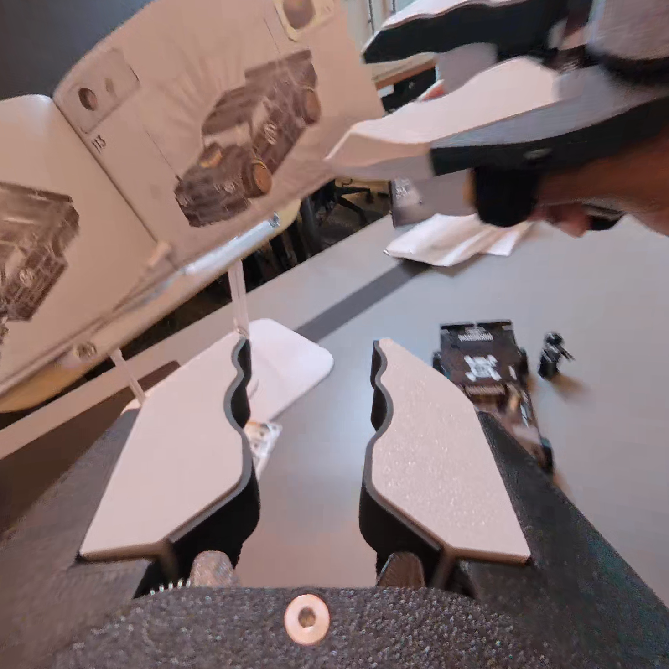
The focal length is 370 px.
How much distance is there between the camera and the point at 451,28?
17.7cm

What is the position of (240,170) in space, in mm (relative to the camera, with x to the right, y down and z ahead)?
(-64, -107, 252)

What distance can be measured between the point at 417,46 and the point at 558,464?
275 mm

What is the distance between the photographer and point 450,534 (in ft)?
0.204

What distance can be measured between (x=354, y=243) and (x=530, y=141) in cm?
52.3

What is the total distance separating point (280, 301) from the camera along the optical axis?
546 millimetres

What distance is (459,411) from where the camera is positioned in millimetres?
93

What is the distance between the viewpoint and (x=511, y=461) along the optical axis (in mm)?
79

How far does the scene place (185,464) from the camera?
0.072 meters

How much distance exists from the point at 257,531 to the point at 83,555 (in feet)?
0.824

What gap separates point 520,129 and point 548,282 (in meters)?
0.362

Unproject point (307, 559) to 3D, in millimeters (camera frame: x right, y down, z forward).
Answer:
(-20, 163, 250)

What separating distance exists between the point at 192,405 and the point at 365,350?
337 mm

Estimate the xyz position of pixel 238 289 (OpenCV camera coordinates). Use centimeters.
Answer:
(-10.7, -4.6, 40.5)

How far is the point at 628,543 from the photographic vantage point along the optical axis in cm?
22.3

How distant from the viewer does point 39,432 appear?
0.428m

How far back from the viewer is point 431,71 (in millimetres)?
1983
